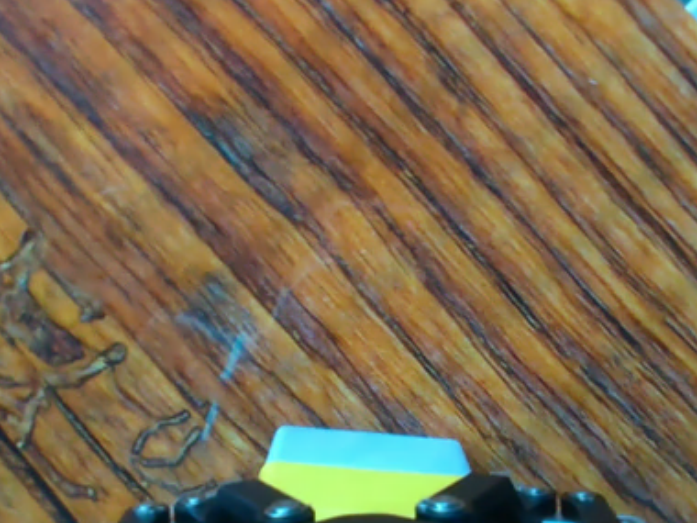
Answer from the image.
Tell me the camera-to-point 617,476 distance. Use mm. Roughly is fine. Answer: 310 millimetres
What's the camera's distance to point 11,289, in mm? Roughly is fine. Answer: 307 millimetres
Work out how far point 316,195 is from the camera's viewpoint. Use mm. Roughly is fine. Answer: 306 millimetres
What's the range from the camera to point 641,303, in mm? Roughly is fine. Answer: 307 millimetres
